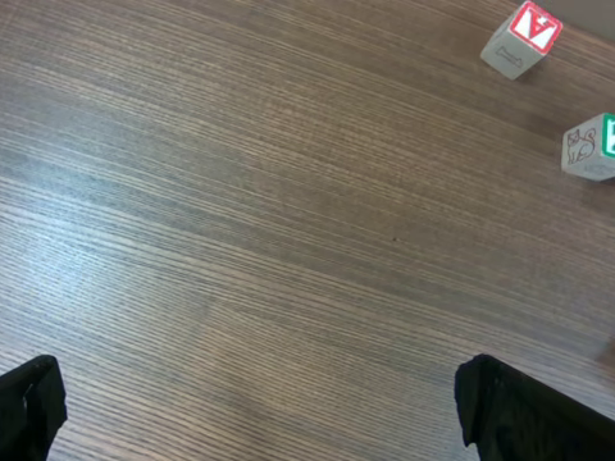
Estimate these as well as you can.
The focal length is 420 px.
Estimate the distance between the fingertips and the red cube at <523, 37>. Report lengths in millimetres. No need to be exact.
Approximately 286 millimetres
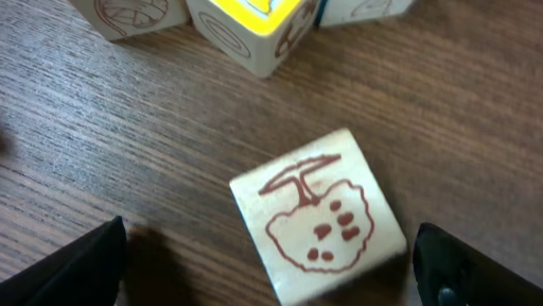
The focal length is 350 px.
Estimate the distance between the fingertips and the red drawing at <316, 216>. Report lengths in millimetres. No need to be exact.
Approximately 26 millimetres
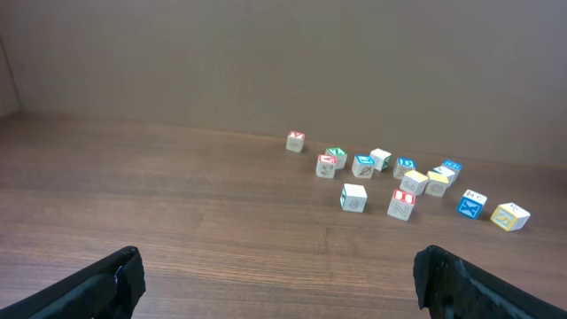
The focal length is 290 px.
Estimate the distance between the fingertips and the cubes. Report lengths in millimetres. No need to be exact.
Approximately 334 millimetres
